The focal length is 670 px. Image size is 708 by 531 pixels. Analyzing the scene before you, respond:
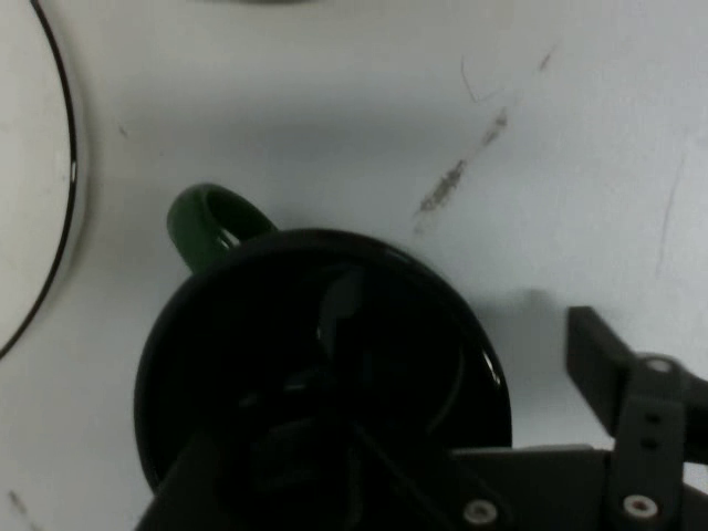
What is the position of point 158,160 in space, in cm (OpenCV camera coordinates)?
(-6.7, -3.6, 23.1)

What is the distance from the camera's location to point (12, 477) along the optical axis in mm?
254

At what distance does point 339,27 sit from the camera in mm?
216

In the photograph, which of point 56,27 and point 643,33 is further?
point 56,27

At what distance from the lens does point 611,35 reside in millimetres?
203

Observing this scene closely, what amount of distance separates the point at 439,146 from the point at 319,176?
4.1 centimetres

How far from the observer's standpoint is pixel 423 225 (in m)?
0.218

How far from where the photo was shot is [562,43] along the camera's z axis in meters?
0.205

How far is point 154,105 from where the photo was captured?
229 millimetres

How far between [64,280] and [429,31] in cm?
15.3

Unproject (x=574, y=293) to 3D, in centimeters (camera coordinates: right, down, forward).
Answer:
(7.0, 0.9, 21.3)

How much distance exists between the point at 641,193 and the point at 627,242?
0.62 inches

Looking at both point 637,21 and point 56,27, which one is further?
point 56,27

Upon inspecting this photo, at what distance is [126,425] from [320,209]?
0.107 meters

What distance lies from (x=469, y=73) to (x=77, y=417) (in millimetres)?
183

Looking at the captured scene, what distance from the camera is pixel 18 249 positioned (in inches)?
9.43

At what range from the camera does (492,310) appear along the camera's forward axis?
0.715 ft

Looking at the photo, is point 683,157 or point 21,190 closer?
point 683,157

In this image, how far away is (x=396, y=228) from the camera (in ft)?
0.722

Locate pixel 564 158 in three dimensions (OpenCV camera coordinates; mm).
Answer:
(65, -33, 209)

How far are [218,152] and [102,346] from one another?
0.271 feet
